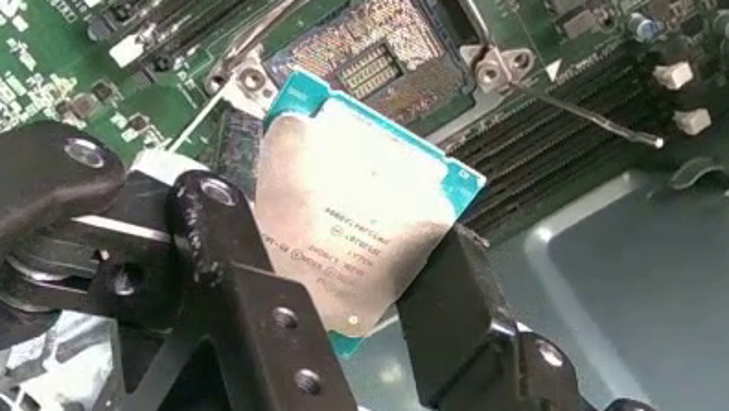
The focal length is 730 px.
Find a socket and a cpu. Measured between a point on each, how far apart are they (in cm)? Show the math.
Socket: pixel (381, 48), depth ≈ 25.9 cm
Cpu: pixel (363, 222), depth ≈ 14.5 cm
Offset in the image plane ≈ 6.7 cm
Depth offset = 25.9 - 14.5 = 11.4 cm
Total distance = √(offset in the image plane² + depth offset²) = √(6.7² + 11.4²) = 13.2 cm
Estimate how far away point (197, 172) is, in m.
0.12
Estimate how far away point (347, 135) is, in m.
0.14
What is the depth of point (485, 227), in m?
0.30
